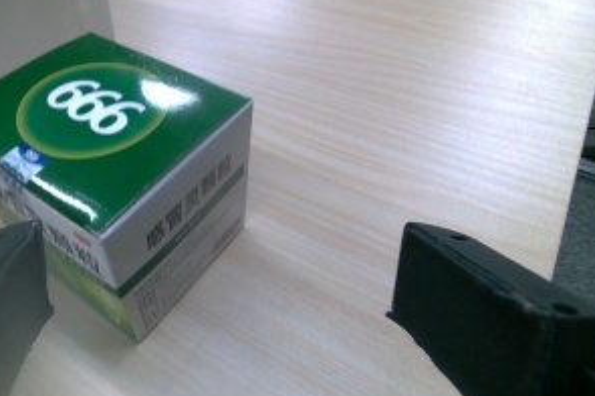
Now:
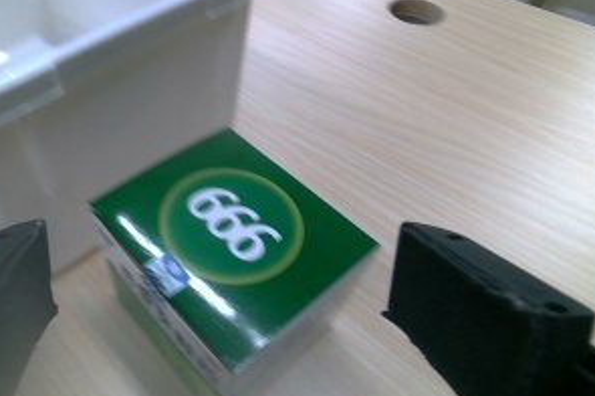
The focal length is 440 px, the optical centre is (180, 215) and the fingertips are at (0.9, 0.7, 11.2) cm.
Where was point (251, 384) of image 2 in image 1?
[152, 281]
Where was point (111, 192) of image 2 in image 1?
out of view
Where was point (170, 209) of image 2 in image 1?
[27, 106]
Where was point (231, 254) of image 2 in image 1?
[93, 132]
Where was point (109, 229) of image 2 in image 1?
out of view
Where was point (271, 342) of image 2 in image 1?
[137, 200]
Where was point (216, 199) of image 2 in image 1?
[77, 89]
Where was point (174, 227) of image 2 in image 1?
[31, 121]
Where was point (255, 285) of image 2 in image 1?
[117, 153]
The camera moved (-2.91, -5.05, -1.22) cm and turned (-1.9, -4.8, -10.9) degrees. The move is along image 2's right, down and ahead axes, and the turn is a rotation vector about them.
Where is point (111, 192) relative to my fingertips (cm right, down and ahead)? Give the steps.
Match in image 1: out of view, so can't triangulate
Estimated depth ≈ 17.8 cm
Right of the camera = (x - centre x) · depth / focal length = (111 - 180) · 17.8 / 440 = -2.8 cm
Down from the camera = (y - centre y) · depth / focal length = (192 - 215) · 17.8 / 440 = -0.9 cm
Offset = (right, down, depth) - fingertips = (-2.8, -0.9, 17.8) - (0.9, 0.7, 11.2) = (-3.7, -1.6, 6.6) cm
Would closing now pinch that exact spot? no
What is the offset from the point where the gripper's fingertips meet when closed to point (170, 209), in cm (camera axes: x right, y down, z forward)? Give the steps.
Match in image 1: (27, 106)
Lens distortion: small
Without the rotation = (27, 106) rotated by (1.9, 4.8, 10.9) degrees = (90, 70)
Parallax in y = 70 - 209 = -139 px
Pixels from centre = 70 - 215 = -145 px
Depth = (focal length · move down - pixels from centre · move ahead) / parallax = (440 · (-5.05) - (-145) · (-1.22)) / (-139) = (-2222 - 176.9) / (-139) = -2398.9 / (-139) = 17.3 cm
Right of the camera = (x - centre x) · depth / focal length = (170 - 180) · 17.3 / 440 = -0.4 cm
Down from the camera = (y - centre y) · depth / focal length = (209 - 215) · 17.3 / 440 = -0.2 cm
Offset = (right, down, depth) - fingertips = (-0.4, -0.2, 17.3) - (0.9, 0.7, 11.2) = (-1.3, -0.9, 6.1) cm
Would closing now pinch that exact spot? no
